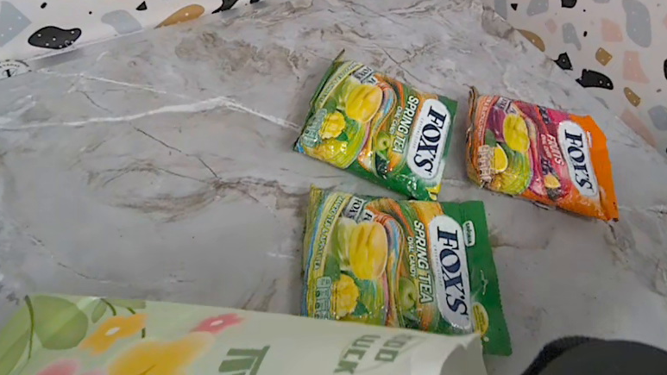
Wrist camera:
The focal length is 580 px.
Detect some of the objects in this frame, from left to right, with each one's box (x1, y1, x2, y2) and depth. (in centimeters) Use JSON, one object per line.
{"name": "green candy packet", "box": [295, 56, 456, 201], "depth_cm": 56.0}
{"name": "green candy packet", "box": [304, 187, 512, 356], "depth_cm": 47.4}
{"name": "orange candy packet", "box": [468, 89, 618, 221], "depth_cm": 58.5}

